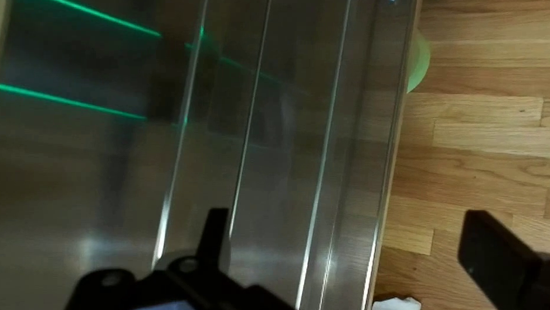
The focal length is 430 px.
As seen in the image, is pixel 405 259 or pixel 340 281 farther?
pixel 405 259

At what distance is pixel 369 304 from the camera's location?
2.009ft

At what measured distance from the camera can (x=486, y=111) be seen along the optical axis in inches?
35.40

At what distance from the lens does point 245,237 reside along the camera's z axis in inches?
13.15

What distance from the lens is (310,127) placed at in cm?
40.8

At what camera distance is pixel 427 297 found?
89.6 cm

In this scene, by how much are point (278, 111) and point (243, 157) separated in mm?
59

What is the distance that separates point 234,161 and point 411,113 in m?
0.741

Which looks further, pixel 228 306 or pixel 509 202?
pixel 509 202

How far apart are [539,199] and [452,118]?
0.743 feet

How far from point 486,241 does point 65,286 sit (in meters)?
0.175

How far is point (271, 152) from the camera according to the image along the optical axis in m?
0.354

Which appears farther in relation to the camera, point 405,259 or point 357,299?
point 405,259

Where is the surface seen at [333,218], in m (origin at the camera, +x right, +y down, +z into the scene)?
(0.073, 0.078, 0.532)

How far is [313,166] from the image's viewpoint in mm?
416

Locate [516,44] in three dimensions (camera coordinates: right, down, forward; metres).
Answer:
(0.485, -0.220, 0.894)

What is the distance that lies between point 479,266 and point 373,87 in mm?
491

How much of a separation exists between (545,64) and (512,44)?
7.4 cm

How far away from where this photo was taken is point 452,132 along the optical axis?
922 millimetres

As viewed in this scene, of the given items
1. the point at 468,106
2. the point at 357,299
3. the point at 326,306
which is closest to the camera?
the point at 326,306

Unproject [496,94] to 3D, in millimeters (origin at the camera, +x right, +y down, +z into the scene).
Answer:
(449, -122, 895)

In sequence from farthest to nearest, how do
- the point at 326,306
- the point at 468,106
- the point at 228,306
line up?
the point at 468,106 → the point at 326,306 → the point at 228,306

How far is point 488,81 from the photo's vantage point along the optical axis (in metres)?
0.907
